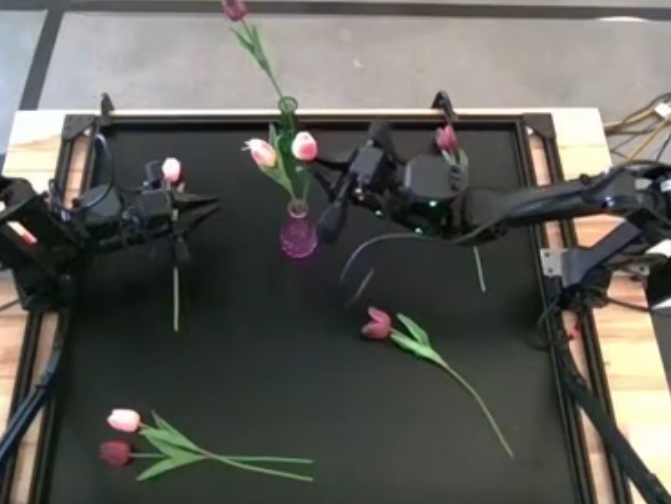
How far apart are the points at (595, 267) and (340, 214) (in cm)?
40.5
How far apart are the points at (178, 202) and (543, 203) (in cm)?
55.3
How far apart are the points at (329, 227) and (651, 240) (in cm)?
41.9
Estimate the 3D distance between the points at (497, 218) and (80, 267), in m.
0.632
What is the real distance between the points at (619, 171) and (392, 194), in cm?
26.9
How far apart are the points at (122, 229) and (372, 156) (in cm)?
43.3
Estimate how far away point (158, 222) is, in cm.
90.2
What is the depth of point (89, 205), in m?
0.861
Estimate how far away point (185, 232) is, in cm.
94.1
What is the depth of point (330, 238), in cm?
77.9
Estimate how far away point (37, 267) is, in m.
0.886
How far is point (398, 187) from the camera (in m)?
0.776
